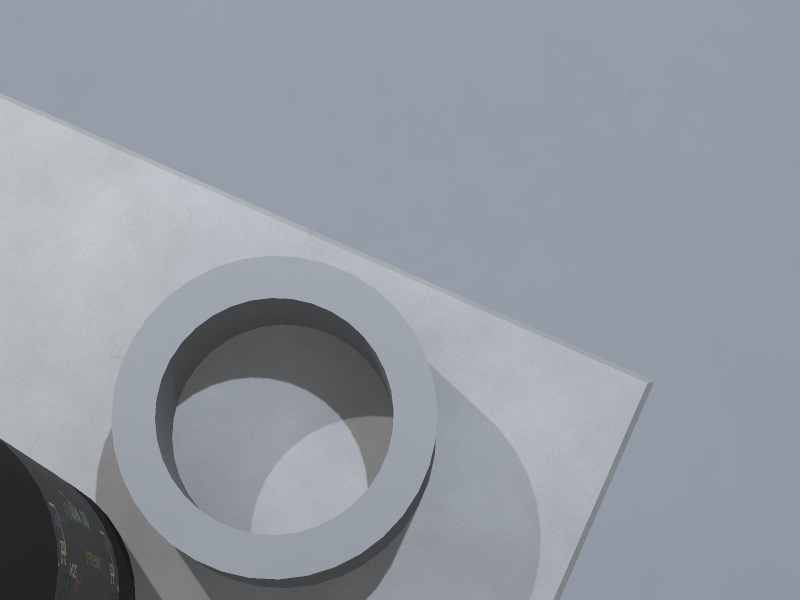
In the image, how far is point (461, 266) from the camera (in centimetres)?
137.2

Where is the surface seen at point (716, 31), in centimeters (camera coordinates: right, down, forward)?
(20.9, -17.7, 140.1)

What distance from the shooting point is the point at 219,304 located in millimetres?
681

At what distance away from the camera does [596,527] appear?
1.339 meters

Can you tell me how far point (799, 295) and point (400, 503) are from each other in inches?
29.42

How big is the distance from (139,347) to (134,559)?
8.0 cm

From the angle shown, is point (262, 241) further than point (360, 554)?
Yes

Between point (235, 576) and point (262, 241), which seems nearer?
point (235, 576)

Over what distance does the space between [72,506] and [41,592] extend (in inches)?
3.16

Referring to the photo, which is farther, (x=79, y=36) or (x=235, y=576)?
(x=79, y=36)

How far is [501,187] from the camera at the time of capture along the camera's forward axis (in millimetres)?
1382

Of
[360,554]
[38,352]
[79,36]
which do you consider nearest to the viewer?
[360,554]

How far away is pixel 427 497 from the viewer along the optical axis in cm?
71.7

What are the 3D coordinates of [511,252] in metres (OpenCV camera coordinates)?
(0.072, -0.031, 1.374)

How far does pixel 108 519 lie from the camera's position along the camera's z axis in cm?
71.0

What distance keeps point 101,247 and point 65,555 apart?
0.185 m

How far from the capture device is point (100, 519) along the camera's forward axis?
0.680m

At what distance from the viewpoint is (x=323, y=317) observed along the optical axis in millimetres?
698

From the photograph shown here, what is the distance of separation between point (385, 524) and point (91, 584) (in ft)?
0.330

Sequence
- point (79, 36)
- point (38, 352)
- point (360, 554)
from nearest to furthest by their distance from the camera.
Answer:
point (360, 554), point (38, 352), point (79, 36)

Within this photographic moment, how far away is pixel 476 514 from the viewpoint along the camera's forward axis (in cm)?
71.6

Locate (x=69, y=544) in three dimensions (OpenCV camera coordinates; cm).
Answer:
(-9.1, 6.7, 58.1)

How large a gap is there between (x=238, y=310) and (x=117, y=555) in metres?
0.088
